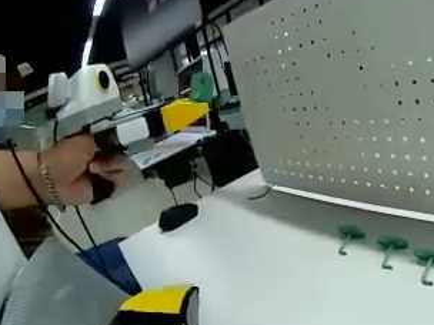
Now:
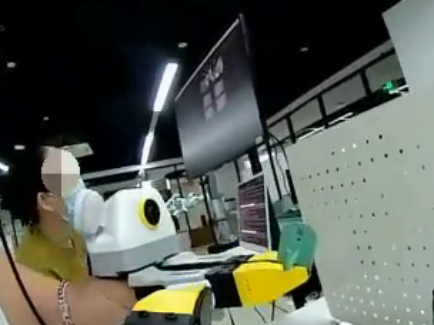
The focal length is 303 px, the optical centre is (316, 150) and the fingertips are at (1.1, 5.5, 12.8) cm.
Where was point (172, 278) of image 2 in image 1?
[121, 123]
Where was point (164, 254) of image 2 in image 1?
[113, 110]
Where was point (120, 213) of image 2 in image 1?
[82, 83]
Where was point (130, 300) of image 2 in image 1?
[92, 149]
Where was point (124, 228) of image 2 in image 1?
[85, 94]
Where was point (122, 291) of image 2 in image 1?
[86, 141]
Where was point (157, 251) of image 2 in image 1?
[108, 108]
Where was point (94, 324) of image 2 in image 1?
[66, 173]
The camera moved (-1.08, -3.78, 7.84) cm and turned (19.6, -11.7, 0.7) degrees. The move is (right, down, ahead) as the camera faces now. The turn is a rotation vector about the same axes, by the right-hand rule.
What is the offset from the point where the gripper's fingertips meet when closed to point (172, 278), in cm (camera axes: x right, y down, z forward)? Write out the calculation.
Same point in image 1: (121, 123)
Lens distortion: too large to triangulate
Estimated depth ≈ 17.8 cm
Right of the camera ≈ -10.0 cm
Down from the camera ≈ 8.9 cm
Offset = (right, down, depth) - fingertips = (-10.0, 8.9, 17.8) - (1.1, 5.5, 12.8) = (-11.1, 3.4, 5.0) cm
Between the fingers? no
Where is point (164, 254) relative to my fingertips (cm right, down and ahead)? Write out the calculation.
Same point in image 1: (113, 110)
Lens distortion: too large to triangulate
Estimated depth ≈ 22.1 cm
Right of the camera ≈ -12.8 cm
Down from the camera ≈ 8.8 cm
Offset = (right, down, depth) - fingertips = (-12.8, 8.8, 22.1) - (1.1, 5.5, 12.8) = (-13.9, 3.3, 9.3) cm
Between the fingers? no
